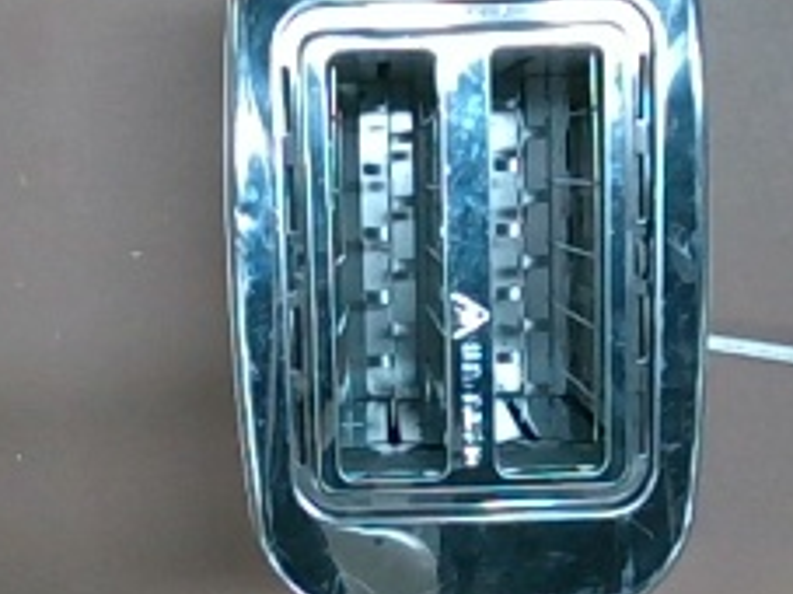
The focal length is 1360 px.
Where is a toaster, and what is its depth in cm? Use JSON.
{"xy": [459, 291], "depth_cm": 44.3}
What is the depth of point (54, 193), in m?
0.609
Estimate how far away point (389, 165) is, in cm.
51.5
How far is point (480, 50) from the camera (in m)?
0.420
